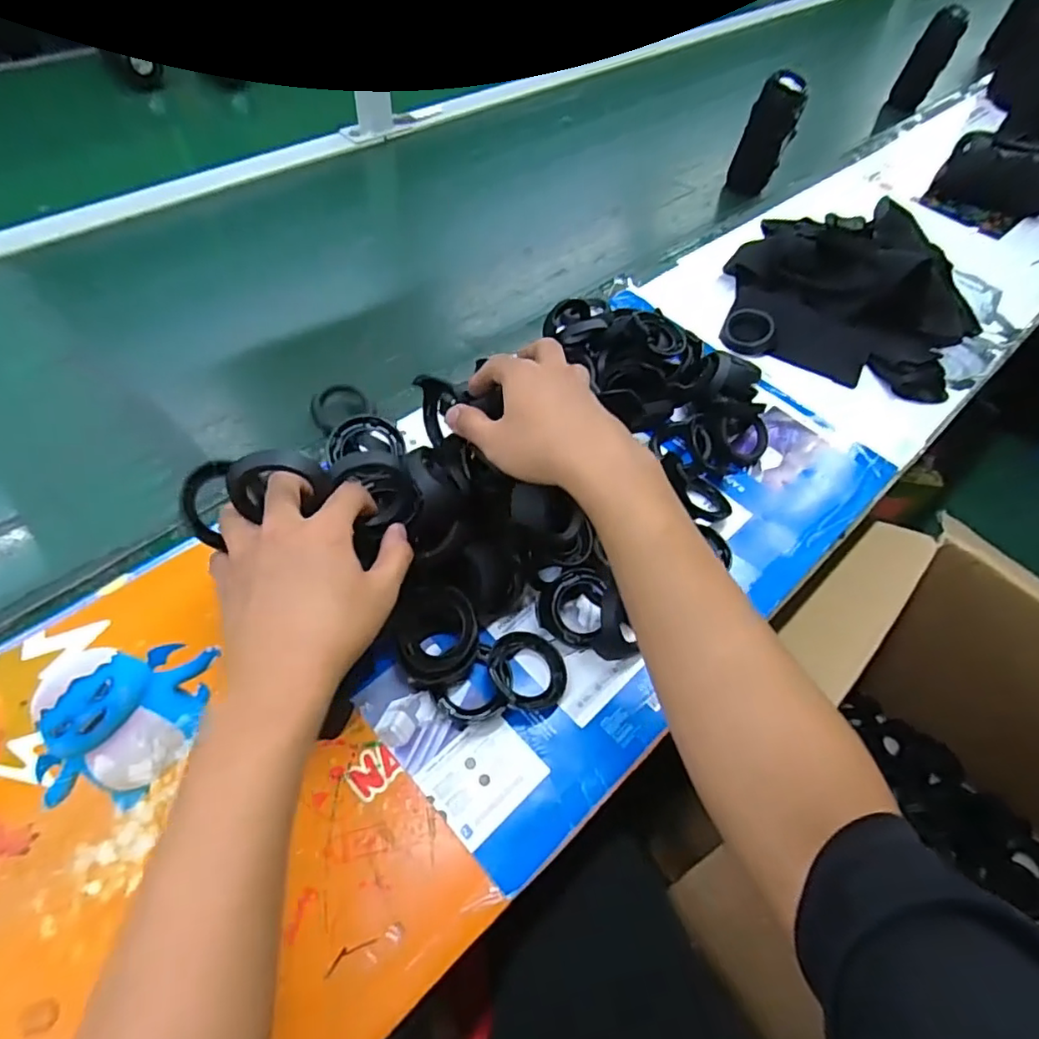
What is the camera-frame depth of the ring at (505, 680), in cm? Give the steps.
Edge pixels: (487, 671), (566, 671)
True size across the view ≈ 6.0 cm
Size in the image = 566 − 487 = 79 px
Focal length ≈ 600 px
Distance = focal length × true size ÷ size in the image = 600 × 6.0 ÷ 79 = 45.6 cm
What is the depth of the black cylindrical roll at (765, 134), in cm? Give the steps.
Edge pixels: (791, 70), (742, 198)
True size across the view ≈ 20.6 cm
Size in the image = √((791 − 742)² + (198 − 70)²) = 137 px
Distance = focal length × true size ÷ size in the image = 600 × 20.6 ÷ 137 = 90.2 cm
